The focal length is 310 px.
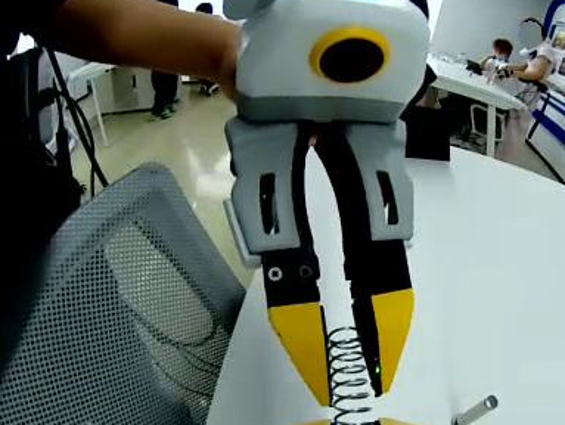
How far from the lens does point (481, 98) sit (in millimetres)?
1691

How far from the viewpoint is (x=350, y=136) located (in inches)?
5.54

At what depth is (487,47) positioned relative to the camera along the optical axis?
3321 mm

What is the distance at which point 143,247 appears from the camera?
0.804ft

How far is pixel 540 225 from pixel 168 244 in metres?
0.598

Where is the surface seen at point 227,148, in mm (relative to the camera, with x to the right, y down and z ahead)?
(-451, -523, 2467)

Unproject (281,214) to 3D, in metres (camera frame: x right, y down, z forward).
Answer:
(-0.001, 0.001, 0.129)

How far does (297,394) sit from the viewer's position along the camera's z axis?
229 mm

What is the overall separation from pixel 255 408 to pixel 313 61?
0.804 feet

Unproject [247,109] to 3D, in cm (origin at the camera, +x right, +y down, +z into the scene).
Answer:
(-1.7, -4.4, 12.9)

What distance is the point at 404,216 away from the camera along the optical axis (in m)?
0.132

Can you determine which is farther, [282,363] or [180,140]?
[180,140]

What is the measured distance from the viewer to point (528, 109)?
1.746 metres

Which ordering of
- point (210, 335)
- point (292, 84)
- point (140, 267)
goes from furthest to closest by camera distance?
point (210, 335) → point (140, 267) → point (292, 84)

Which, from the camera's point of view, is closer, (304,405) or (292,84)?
(292,84)

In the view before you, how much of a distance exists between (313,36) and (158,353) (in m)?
0.262

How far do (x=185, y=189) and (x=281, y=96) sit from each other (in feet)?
6.519

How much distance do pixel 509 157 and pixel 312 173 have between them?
7.745 feet

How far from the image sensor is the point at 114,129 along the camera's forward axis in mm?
3119

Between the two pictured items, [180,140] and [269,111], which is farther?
[180,140]

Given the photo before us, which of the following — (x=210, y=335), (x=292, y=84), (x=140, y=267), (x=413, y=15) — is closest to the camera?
(x=413, y=15)

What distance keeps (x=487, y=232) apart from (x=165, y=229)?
441 millimetres

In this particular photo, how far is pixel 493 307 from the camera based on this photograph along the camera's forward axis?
0.956 ft
